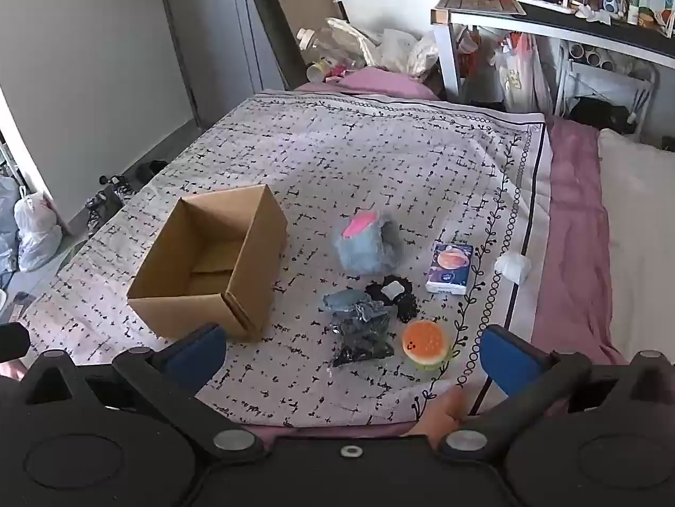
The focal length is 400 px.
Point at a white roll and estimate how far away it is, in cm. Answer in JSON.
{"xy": [511, 266], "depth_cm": 47.3}
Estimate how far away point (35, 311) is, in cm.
51.2
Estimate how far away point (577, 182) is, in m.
0.595
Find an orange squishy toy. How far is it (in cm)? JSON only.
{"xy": [424, 342], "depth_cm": 40.6}
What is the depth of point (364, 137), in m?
0.789
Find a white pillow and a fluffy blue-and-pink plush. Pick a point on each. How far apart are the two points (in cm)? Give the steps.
White pillow: at (668, 242), depth ~ 49.7 cm
Fluffy blue-and-pink plush: at (367, 242), depth ~ 47.4 cm
Gap across the image ~ 50.3 cm
Depth gap = 49.7 - 47.4 = 2.3 cm
Total distance = sqrt(gap across the image**2 + depth gap**2) = sqrt(50.3**2 + 2.3**2) = 50.4 cm
